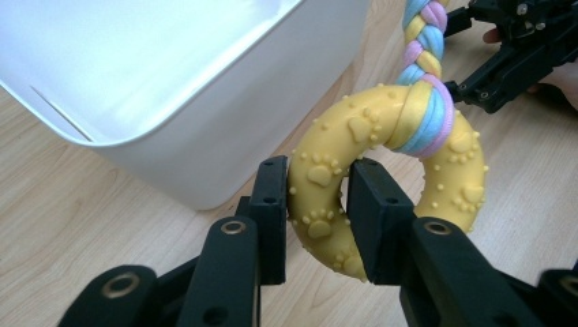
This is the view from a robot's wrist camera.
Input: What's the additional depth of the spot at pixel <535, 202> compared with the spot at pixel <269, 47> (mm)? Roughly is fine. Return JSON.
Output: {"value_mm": 98}
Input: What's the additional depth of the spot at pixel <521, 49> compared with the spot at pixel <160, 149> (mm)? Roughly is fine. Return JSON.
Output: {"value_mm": 87}
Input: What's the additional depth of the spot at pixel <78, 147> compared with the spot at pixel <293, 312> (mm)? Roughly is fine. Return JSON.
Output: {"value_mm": 65}
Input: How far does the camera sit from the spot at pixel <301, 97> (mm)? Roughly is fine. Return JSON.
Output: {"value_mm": 247}
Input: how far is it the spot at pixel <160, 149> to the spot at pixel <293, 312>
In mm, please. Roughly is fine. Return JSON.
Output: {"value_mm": 168}
